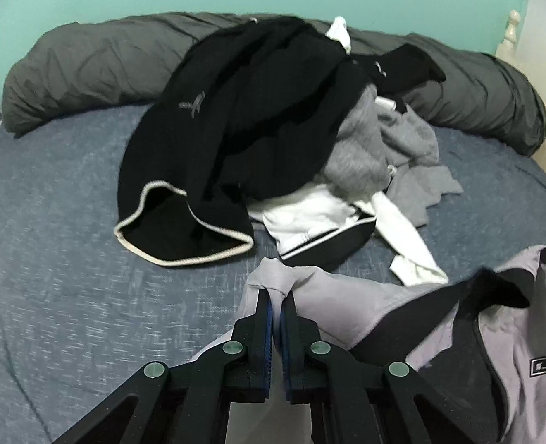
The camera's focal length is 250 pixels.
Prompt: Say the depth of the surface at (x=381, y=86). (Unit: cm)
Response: 46.0 cm

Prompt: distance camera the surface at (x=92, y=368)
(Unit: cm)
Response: 16.9 cm

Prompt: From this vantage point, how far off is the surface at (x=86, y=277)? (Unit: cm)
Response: 22.8 cm

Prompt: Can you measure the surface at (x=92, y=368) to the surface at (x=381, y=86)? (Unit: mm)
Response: 661 mm

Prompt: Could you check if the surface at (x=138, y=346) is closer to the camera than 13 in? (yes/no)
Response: Yes

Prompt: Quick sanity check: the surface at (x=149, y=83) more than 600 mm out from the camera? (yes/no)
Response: No

